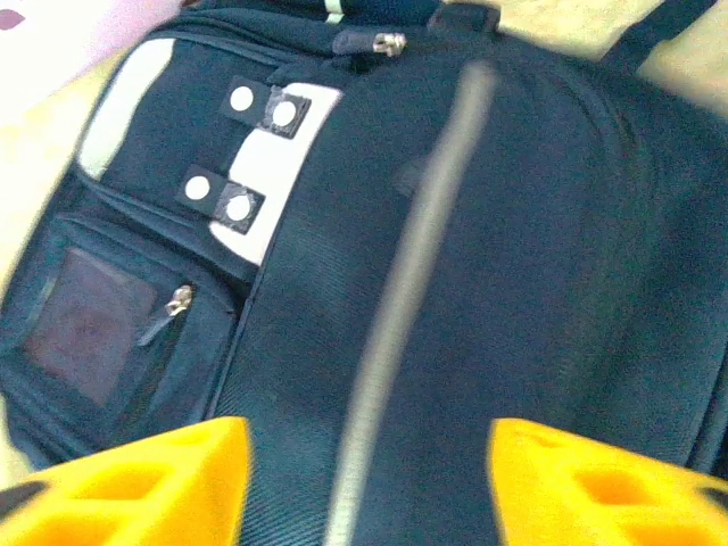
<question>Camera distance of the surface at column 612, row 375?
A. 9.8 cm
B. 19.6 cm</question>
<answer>B. 19.6 cm</answer>
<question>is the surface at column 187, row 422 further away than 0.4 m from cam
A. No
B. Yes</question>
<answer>A. No</answer>
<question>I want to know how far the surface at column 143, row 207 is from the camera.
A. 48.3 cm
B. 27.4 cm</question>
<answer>B. 27.4 cm</answer>
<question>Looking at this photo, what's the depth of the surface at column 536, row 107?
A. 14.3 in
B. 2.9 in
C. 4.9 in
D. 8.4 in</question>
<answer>D. 8.4 in</answer>
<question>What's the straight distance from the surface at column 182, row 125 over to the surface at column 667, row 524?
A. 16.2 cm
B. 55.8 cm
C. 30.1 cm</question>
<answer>C. 30.1 cm</answer>
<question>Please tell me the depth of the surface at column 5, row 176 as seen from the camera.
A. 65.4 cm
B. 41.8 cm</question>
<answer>B. 41.8 cm</answer>
